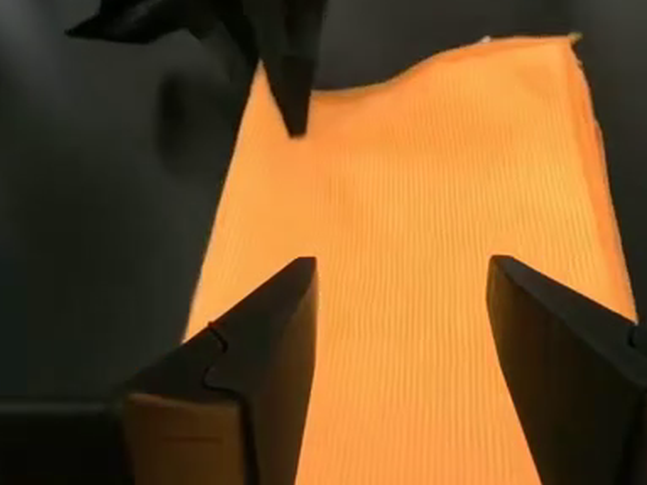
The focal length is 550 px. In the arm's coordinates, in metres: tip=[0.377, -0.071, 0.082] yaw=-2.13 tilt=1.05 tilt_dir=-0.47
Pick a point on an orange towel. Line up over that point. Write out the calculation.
Orange towel: at (443, 173)
Where the gripper would land: (429, 416)
Offset right in the picture ≈ 0.014 m
Offset up in the picture ≈ 0.098 m
Picture right, in the arm's axes = (cos(yaw), sin(yaw)) = (cos(-2.13), sin(-2.13)) = (-0.531, -0.848)
Picture up, in the arm's axes = (-sin(yaw), cos(yaw)) = (0.848, -0.531)
Move = offset right × picture right + offset up × picture up = 0.014 × (-0.531, -0.848) + 0.098 × (0.848, -0.531) = (0.076, -0.064) m
Target = tip + move = (0.377, -0.071) + (0.076, -0.064) = (0.453, -0.135) m
Distance to move = √(0.076² + (-0.064)²) = 0.099 m
Lined up to begin with (within 0.02 m)? 0.099 ≥ 0.02, so no
